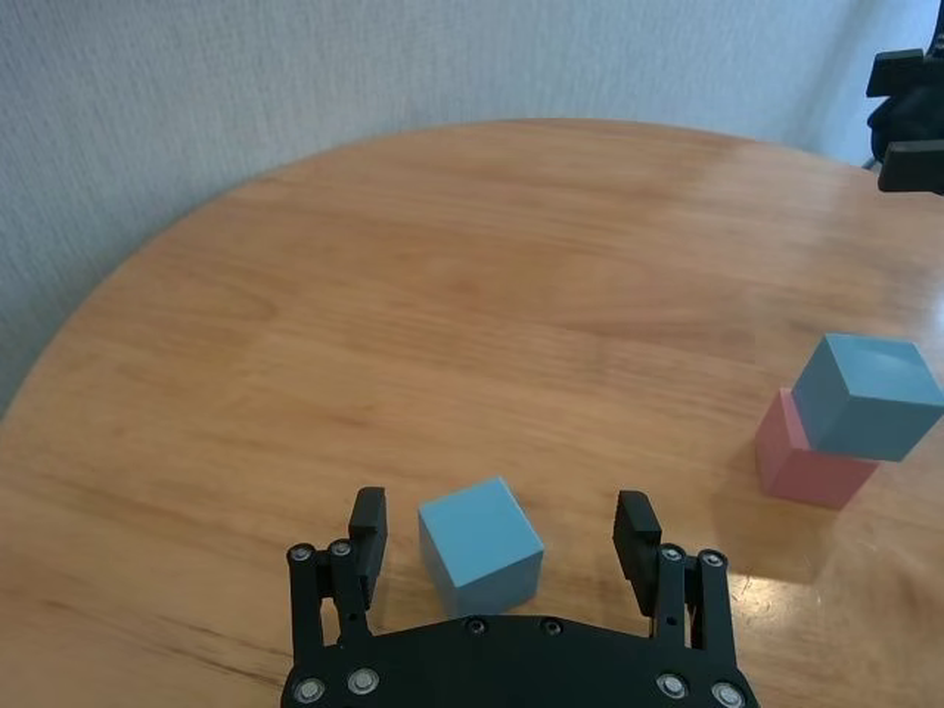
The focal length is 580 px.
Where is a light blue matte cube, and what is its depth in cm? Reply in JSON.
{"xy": [480, 545], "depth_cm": 17.3}
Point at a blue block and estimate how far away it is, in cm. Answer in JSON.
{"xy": [866, 391], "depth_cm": 18.3}
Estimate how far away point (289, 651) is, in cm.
17.8
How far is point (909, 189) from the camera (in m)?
0.230
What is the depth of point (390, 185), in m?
0.415
